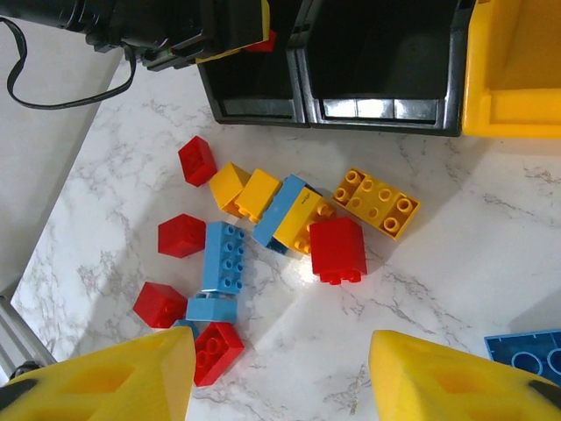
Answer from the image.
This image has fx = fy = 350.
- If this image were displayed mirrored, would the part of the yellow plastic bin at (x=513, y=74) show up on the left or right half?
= left
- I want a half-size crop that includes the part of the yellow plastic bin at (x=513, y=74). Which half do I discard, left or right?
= left
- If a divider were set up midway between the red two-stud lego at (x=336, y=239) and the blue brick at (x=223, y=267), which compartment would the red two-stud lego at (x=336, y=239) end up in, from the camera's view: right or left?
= right
